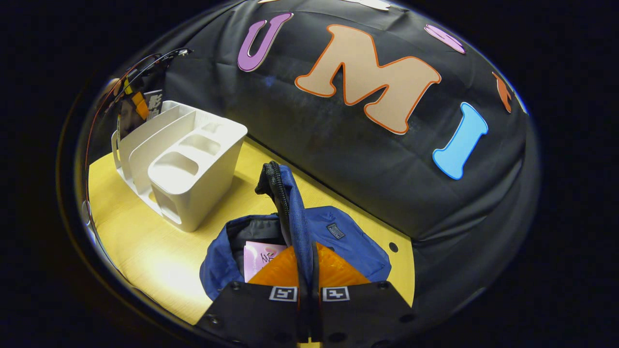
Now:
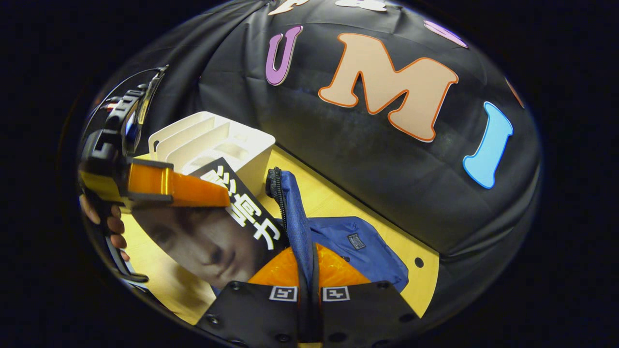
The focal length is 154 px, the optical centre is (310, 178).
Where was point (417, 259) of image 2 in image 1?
[391, 244]
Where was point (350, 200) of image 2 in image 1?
[320, 188]
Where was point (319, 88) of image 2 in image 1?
[296, 76]
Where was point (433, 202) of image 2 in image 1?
[403, 189]
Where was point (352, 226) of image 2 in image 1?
[329, 216]
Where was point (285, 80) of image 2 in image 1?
[259, 67]
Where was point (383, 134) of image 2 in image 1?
[357, 125]
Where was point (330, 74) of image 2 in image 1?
[309, 63]
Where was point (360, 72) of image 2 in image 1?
[342, 64]
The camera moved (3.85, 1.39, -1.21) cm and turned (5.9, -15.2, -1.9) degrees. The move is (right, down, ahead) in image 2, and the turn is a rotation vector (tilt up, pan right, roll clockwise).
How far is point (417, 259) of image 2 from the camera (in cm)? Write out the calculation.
Same point in image 1: (391, 244)
Lens distortion: too large to triangulate
Depth by eye ~ 37.9 cm
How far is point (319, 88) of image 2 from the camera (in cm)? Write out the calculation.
Same point in image 1: (296, 76)
Lens distortion: too large to triangulate
Depth by eye ~ 39.9 cm
